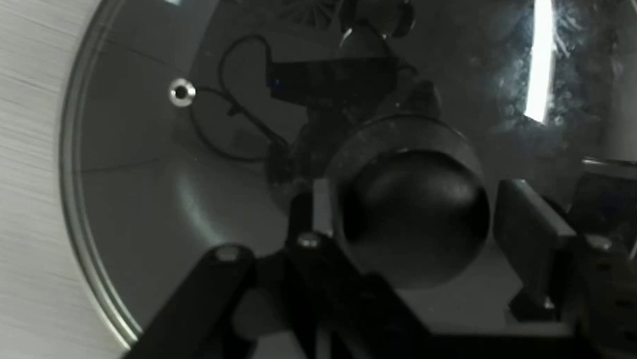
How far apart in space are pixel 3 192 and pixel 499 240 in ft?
0.904

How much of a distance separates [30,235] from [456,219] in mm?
265

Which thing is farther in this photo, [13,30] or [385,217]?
[13,30]

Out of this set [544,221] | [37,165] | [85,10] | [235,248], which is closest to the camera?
[235,248]

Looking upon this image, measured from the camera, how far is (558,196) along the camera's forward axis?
196mm

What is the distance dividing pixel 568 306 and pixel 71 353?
0.310 metres

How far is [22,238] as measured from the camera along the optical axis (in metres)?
0.310

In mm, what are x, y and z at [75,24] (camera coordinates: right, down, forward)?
(-133, -85, 279)

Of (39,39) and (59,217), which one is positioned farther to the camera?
(59,217)

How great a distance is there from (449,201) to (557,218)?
1.15 inches

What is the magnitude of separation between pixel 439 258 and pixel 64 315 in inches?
10.45

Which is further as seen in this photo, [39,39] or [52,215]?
[52,215]

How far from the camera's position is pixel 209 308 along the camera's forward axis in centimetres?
10.1

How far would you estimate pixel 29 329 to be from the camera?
12.85 inches

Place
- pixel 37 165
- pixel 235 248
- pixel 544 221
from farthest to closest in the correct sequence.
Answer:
pixel 37 165
pixel 544 221
pixel 235 248

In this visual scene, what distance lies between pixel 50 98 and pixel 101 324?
14.3cm

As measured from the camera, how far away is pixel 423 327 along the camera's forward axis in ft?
0.298

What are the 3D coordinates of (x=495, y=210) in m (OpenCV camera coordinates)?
(0.061, 0.010, 0.178)

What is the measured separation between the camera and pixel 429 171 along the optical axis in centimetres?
15.1

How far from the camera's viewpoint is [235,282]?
10.9 cm

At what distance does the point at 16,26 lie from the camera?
0.277m

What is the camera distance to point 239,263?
115 millimetres

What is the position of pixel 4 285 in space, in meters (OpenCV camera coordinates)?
(-0.190, 0.064, 0.316)
